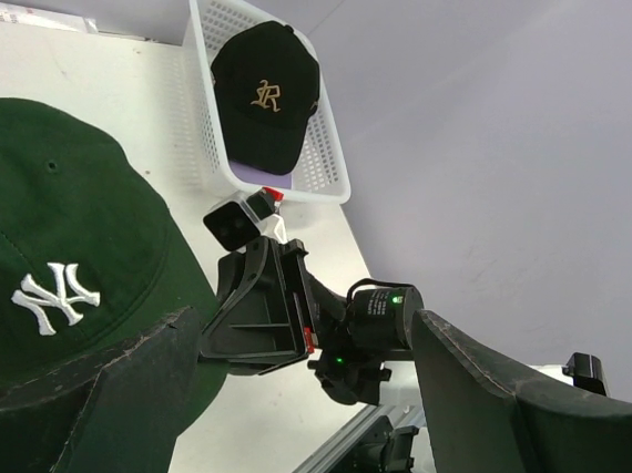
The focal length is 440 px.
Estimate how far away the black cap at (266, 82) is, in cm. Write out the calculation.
Physical size ≈ 23.0 cm
Endpoints: (259, 25), (278, 174)
Size in the image = sqrt((278 - 259)^2 + (174 - 25)^2) = 150 px
Distance from the camera = focal length * physical size / size in the image = 440 * 23.0 / 150 = 67.5 cm
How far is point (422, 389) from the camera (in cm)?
13.5
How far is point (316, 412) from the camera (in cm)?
70.4
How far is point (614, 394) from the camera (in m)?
0.72
